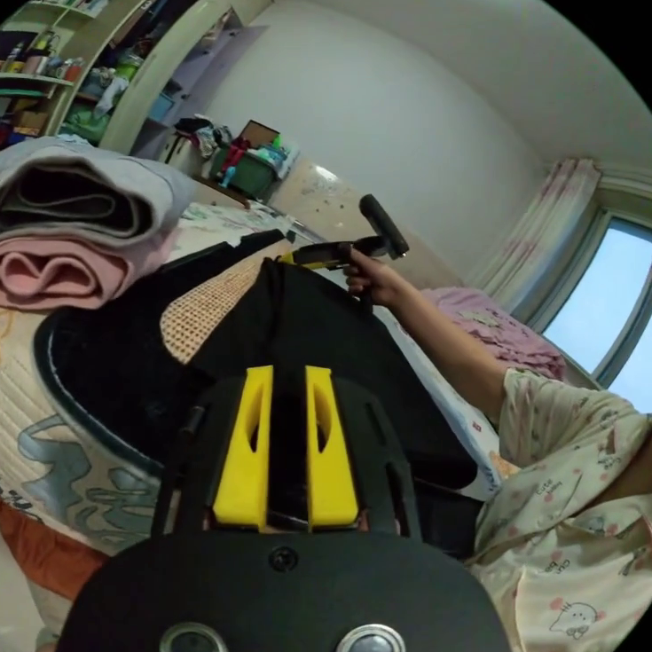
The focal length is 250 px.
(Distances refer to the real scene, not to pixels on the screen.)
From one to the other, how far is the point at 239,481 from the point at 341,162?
2.92 meters

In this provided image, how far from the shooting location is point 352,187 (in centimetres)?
244.3

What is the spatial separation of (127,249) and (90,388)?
0.381ft

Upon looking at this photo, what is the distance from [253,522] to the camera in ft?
0.16

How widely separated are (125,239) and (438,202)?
10.014ft

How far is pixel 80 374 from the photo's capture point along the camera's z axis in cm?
10.5

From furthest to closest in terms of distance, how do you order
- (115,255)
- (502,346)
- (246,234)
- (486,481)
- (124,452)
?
(502,346) → (246,234) → (486,481) → (115,255) → (124,452)

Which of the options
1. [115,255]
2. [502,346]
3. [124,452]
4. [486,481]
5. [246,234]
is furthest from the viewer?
[502,346]

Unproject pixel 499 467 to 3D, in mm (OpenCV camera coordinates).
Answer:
(487, 350, 514)

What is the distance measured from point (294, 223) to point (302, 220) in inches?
5.40

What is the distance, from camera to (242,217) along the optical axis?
1160 mm

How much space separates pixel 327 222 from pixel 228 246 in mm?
2185

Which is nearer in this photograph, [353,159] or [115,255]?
[115,255]

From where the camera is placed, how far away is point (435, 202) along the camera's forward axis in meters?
2.51

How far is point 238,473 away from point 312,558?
34mm

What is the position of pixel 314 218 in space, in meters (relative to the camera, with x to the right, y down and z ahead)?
(-0.093, -1.100, 2.453)

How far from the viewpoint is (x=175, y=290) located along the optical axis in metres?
0.25

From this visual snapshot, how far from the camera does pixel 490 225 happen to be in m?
2.55

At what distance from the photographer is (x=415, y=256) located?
267.3 cm

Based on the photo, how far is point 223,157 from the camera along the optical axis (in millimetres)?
1942

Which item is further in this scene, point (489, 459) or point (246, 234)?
point (246, 234)

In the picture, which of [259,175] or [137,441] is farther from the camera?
[259,175]

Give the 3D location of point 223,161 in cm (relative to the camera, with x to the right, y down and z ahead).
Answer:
(-87.4, -157.8, 194.2)
